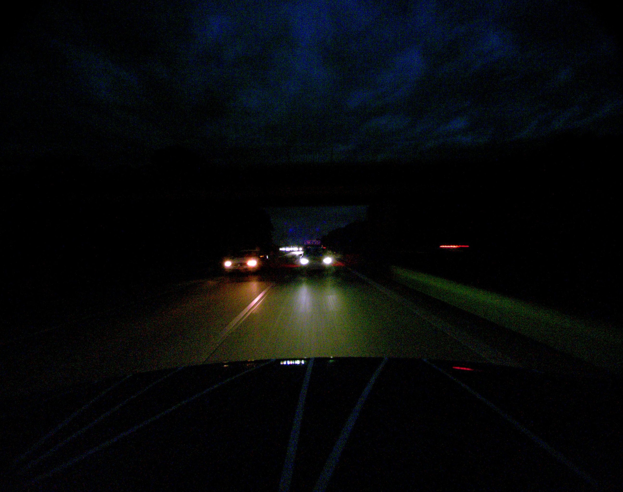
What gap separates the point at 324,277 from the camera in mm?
11094

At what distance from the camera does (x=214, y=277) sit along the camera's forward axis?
12634 millimetres

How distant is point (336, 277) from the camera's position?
10741 mm

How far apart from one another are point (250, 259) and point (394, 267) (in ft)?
27.6

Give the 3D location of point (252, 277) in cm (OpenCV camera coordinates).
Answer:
(-343, 163, 1251)

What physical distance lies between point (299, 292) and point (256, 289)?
1.87 meters

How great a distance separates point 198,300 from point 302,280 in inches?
185

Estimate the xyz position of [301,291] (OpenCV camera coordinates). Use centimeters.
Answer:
(-41, 161, 821)

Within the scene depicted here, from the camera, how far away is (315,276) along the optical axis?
36.8 feet

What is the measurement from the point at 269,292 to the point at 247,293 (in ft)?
2.52

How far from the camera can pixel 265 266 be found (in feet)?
49.9

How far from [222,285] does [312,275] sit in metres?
4.45

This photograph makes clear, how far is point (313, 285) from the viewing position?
911 centimetres

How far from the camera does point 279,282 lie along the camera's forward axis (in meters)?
10.2

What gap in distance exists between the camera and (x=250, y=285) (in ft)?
31.8

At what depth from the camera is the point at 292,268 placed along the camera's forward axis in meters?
16.2

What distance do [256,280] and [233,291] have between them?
256cm

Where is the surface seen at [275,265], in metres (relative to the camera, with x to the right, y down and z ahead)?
(-3.40, 1.52, 19.74)
